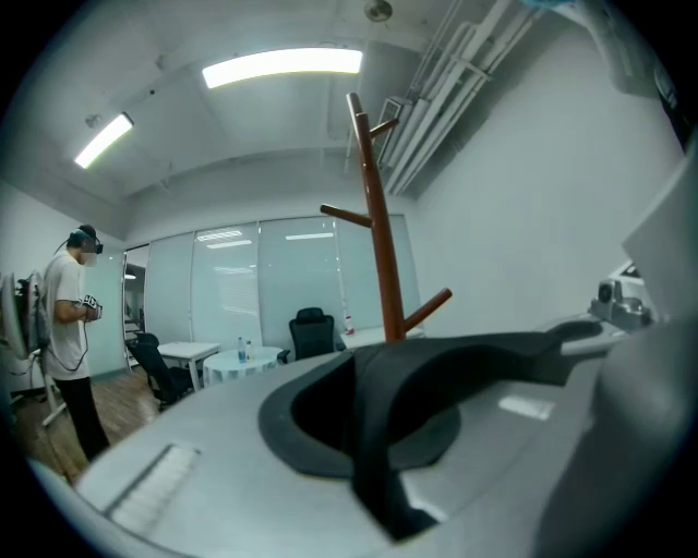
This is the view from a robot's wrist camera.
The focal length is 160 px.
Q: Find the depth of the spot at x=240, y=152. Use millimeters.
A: 1834mm
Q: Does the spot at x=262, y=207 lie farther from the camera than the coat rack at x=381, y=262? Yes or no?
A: yes
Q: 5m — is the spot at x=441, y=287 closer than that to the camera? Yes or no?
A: yes
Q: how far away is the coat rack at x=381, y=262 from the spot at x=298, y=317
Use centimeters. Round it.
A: 175cm
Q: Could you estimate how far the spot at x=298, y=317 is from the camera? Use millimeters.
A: 1789mm
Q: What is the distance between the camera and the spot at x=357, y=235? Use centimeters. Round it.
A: 232cm
